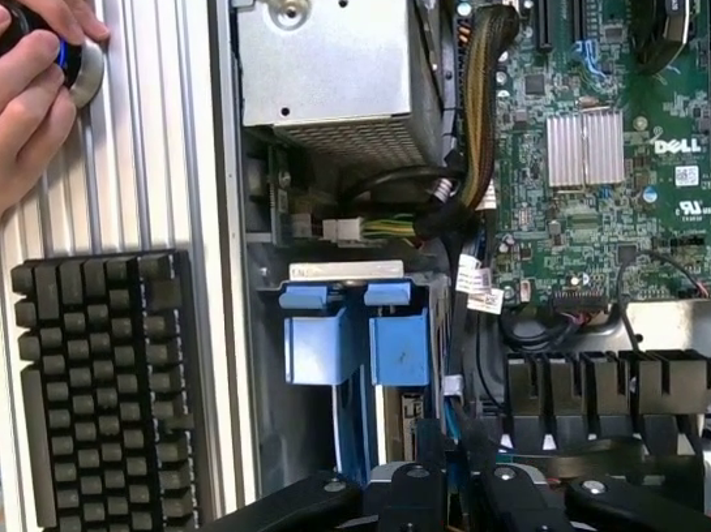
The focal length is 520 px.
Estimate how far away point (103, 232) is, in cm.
38.4
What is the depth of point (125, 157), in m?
0.38
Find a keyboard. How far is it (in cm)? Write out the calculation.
Location: (115, 429)
Edge pixels: (27, 425), (200, 408)
Span in pixels = √((200 - 27)² + (425 - 408)²) = 174 px
Physical span ≈ 12.5 cm
Distance = focal length × physical span / span in pixels = 520 × 12.5 / 174 = 37.4 cm
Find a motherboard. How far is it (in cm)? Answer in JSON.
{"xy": [656, 129], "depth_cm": 30.8}
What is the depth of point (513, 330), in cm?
32.3
